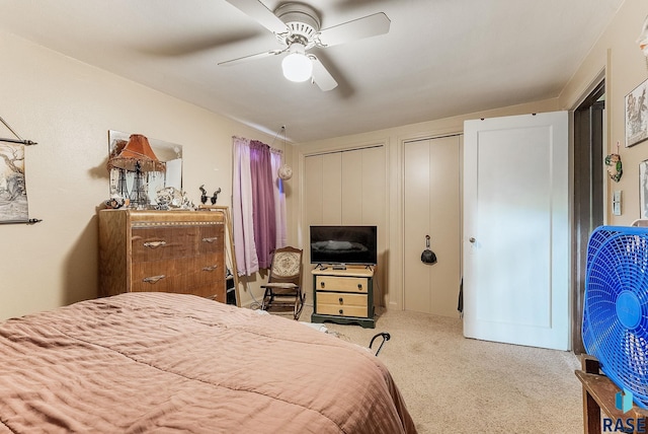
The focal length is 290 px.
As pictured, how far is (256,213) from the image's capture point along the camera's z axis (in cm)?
393

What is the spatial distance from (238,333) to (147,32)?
1.98 metres

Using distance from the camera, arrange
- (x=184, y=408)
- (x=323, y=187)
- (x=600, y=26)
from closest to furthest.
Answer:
(x=184, y=408) → (x=600, y=26) → (x=323, y=187)

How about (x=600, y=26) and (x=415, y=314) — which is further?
(x=415, y=314)

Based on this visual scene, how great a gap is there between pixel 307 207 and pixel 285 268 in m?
1.14

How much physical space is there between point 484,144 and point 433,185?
94 cm

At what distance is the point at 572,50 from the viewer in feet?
6.82

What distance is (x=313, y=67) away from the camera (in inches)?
73.5

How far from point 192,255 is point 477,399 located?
2.44 meters

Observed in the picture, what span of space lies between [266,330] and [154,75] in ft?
7.89

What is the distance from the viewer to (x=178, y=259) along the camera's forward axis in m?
2.43

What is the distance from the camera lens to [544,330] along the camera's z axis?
8.79 ft

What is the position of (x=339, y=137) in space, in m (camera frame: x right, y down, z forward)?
(0.24, -1.20, 4.38)

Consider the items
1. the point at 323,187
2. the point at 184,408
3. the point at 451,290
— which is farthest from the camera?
the point at 323,187

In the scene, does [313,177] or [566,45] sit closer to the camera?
[566,45]

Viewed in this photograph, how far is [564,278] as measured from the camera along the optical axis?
260 centimetres

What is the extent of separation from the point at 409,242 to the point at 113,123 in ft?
11.4

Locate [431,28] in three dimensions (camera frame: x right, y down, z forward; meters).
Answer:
(0.69, -1.19, 1.84)

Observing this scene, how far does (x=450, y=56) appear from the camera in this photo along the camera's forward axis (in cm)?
216

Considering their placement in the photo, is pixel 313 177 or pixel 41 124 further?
pixel 313 177

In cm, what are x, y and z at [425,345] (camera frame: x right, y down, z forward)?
(98, 124, 279)

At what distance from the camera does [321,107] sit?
10.5ft

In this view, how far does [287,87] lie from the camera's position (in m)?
2.67
